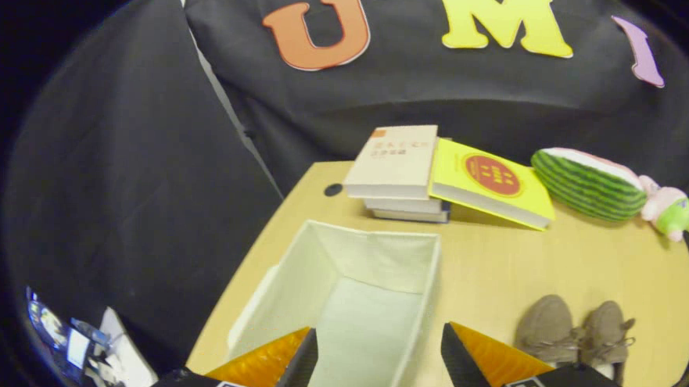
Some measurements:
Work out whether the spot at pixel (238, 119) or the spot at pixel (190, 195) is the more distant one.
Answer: The spot at pixel (238, 119)
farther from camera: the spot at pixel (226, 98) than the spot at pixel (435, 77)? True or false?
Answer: True
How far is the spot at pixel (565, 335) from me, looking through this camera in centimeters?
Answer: Around 19.1 cm
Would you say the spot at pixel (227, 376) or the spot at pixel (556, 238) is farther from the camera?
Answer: The spot at pixel (556, 238)
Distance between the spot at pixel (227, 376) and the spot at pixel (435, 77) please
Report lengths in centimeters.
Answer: Around 72.9 cm
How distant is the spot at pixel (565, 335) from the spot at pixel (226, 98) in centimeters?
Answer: Around 121.0 cm
